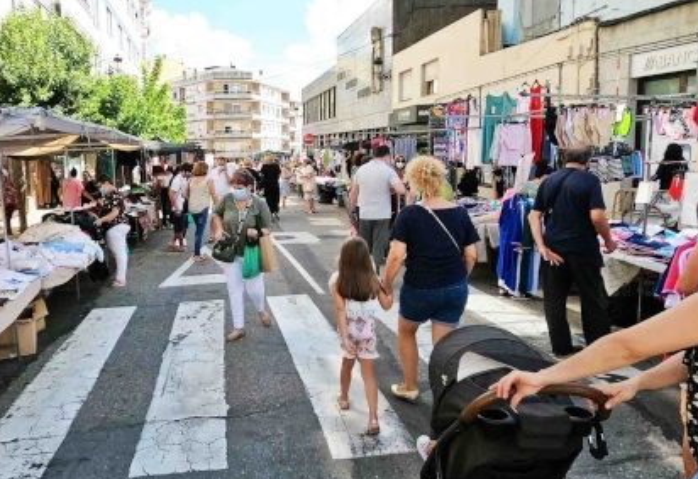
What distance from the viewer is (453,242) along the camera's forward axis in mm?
4244

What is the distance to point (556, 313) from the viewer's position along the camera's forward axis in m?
5.95

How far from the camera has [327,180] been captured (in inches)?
895

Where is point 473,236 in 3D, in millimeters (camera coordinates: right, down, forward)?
(894, -36, 4374)

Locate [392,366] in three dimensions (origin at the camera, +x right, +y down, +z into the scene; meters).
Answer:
(0.38, 1.19, 5.60)

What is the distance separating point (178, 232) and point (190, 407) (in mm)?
8054

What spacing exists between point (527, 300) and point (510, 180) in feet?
13.6

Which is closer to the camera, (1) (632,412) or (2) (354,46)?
(1) (632,412)

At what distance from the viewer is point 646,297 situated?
7254mm

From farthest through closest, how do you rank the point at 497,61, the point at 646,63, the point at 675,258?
1. the point at 497,61
2. the point at 646,63
3. the point at 675,258

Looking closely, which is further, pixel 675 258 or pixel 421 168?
pixel 675 258

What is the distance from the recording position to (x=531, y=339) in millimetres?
6442

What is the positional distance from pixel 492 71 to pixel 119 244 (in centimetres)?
1234

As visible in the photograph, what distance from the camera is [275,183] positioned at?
618 inches

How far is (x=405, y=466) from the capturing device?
383cm

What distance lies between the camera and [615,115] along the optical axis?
363 inches

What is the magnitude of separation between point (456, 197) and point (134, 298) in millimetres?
7264

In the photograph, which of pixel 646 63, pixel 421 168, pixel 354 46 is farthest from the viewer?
pixel 354 46

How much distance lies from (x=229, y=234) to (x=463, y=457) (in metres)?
4.17

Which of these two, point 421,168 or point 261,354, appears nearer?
point 421,168

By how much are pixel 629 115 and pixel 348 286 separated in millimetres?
6852

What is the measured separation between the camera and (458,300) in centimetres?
435

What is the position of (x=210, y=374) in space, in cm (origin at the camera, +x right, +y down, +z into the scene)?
(-128, 124, 523)
